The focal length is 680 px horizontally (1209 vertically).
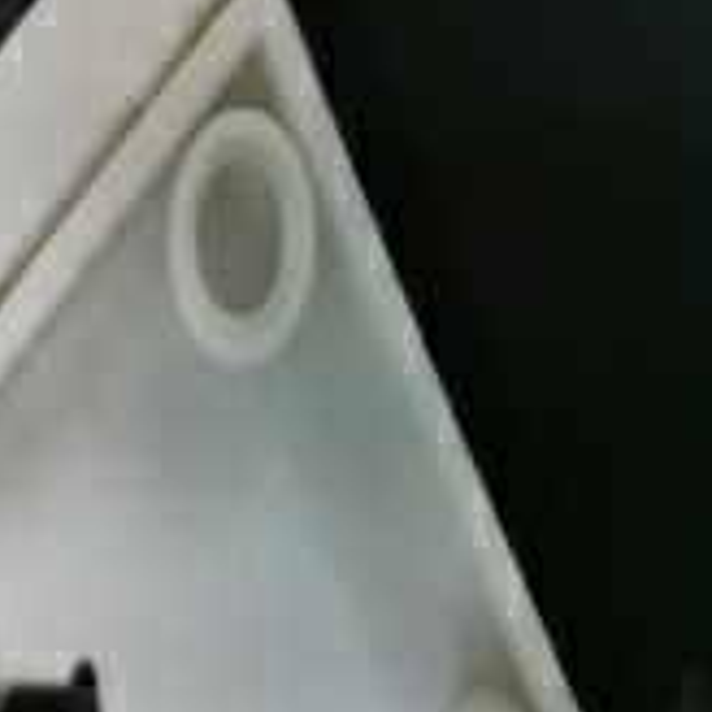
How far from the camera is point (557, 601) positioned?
0.690 ft

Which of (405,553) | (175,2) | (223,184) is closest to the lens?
(175,2)

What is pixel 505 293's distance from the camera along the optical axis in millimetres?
201

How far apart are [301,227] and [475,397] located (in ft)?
0.219

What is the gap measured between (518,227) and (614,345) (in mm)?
37

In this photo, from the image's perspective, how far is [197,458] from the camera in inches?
7.23

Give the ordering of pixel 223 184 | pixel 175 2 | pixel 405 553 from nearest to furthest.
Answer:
pixel 175 2 → pixel 223 184 → pixel 405 553

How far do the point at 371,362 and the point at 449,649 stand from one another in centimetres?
5.4

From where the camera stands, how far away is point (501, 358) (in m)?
0.202

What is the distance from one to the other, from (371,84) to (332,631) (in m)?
0.087

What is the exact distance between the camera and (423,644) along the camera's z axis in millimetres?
200

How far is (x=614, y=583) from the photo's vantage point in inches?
8.42

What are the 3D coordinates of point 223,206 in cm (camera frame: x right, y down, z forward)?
(-3.4, -2.2, 17.6)

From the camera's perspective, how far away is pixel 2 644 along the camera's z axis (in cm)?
17.6

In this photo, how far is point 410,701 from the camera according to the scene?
20.0 cm

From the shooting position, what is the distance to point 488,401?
0.202 metres

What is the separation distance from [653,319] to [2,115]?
18.0cm

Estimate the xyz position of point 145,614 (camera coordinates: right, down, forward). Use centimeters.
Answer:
(-5.7, 3.9, 18.3)

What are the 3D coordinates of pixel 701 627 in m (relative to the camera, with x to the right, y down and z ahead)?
(0.110, 0.049, 0.221)

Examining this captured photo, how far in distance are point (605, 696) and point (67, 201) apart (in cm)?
17.4

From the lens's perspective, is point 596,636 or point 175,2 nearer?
point 175,2

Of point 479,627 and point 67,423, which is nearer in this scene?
point 67,423

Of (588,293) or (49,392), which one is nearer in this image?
(49,392)
